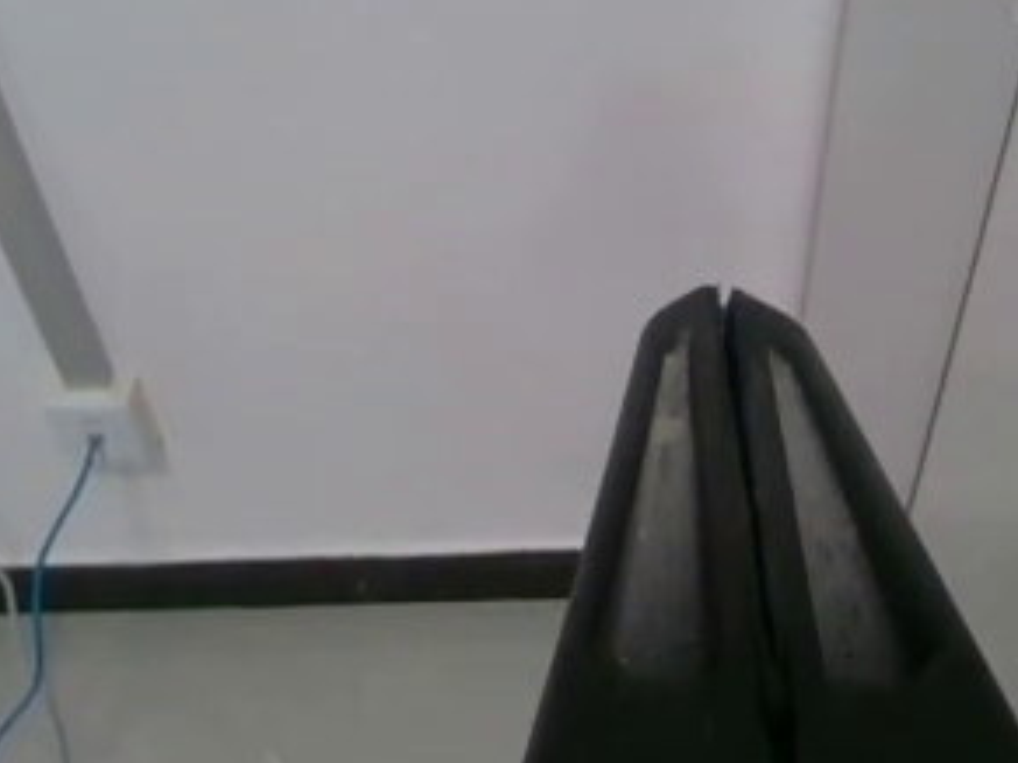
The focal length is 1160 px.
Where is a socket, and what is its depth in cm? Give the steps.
Location: (92, 414)
Endpoints: (59, 441), (155, 422)
Size in pixels = √((155 − 59)² + (441 − 422)²) = 98 px
True size ≈ 7.7 cm
Depth = focal length × true size / size in pixels = 1160 × 7.7 / 98 = 91.1 cm
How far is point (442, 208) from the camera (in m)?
0.822
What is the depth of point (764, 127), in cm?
79.0
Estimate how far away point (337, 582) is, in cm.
110.1
